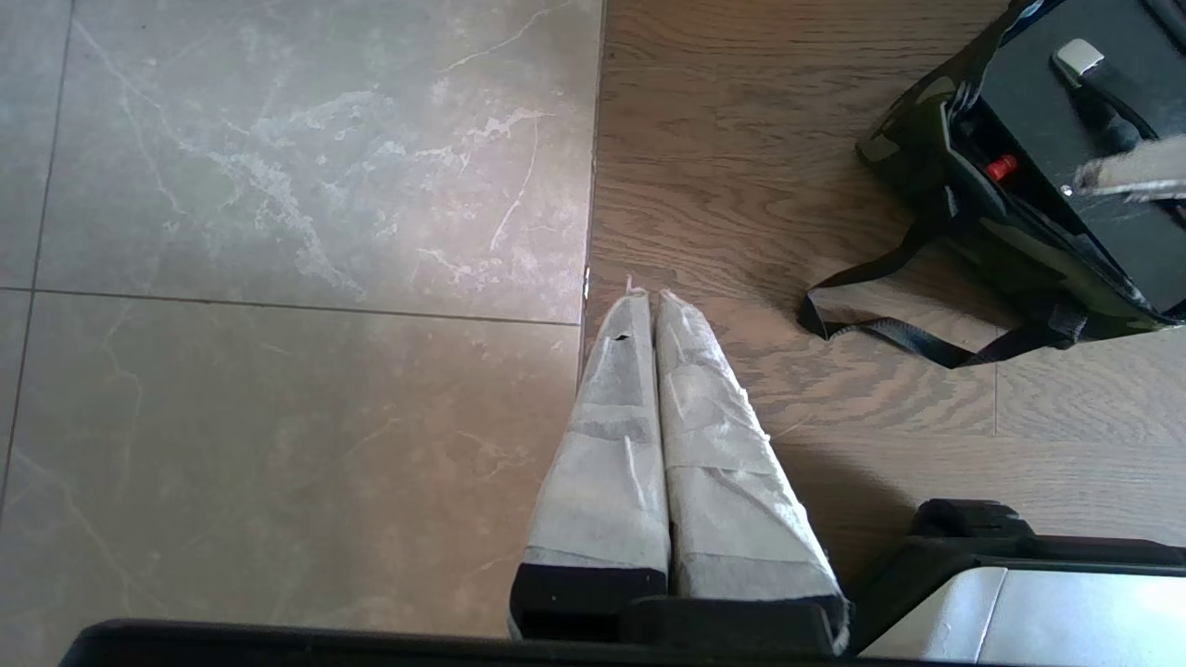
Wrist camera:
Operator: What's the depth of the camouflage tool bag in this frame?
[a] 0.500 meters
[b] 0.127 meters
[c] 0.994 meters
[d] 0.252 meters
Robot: a
